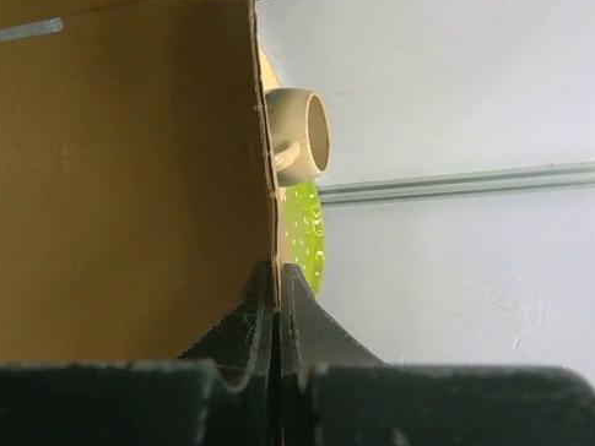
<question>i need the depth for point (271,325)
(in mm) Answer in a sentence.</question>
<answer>Looking through the camera, point (271,325) is about 95 millimetres away.</answer>
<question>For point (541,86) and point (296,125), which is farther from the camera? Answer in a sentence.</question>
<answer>Of the two, point (541,86) and point (296,125), the farther is point (541,86).</answer>
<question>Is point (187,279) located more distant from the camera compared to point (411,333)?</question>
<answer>No.</answer>
